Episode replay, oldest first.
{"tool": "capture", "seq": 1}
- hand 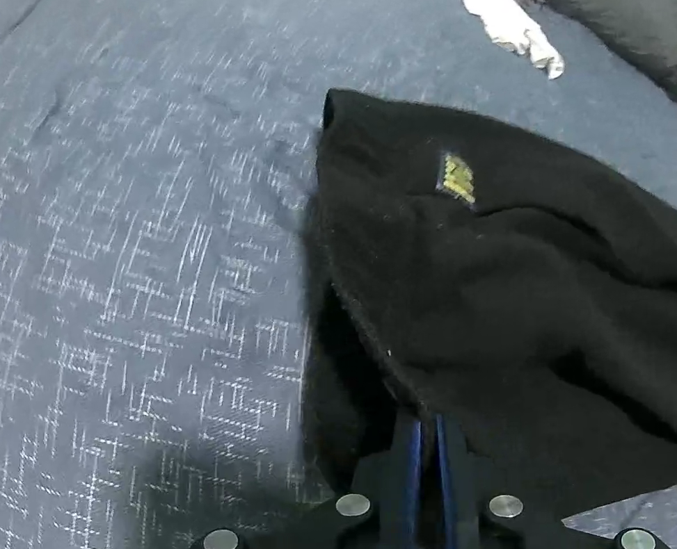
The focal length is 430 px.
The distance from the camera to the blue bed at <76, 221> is 174 mm.
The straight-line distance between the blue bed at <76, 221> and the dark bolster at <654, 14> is 1041 mm.
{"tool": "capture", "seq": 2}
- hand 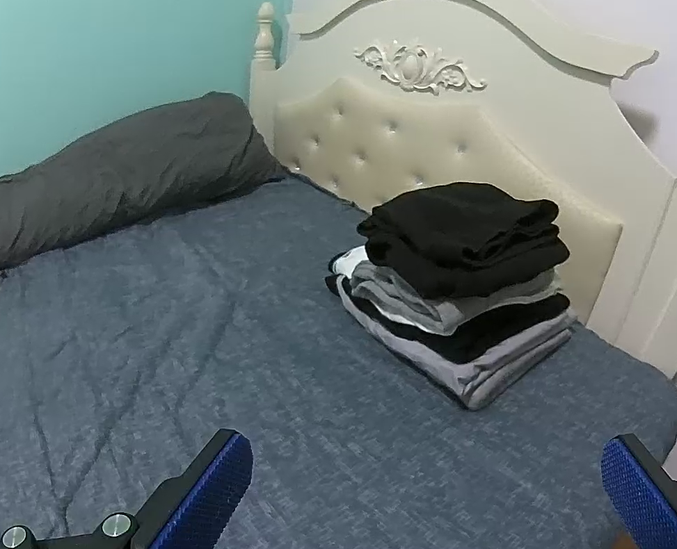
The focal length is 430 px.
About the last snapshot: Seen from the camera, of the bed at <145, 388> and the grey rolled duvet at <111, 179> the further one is the grey rolled duvet.
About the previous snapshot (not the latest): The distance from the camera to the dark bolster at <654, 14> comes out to 610 mm.
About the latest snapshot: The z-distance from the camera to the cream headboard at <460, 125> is 789 mm.
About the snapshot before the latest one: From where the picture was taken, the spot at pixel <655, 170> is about 457 mm away.
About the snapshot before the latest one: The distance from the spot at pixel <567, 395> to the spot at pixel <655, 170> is 455 mm.
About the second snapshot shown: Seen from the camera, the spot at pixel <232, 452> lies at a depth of 104 mm.
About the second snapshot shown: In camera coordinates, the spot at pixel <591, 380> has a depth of 558 mm.
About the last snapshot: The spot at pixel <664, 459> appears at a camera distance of 443 mm.
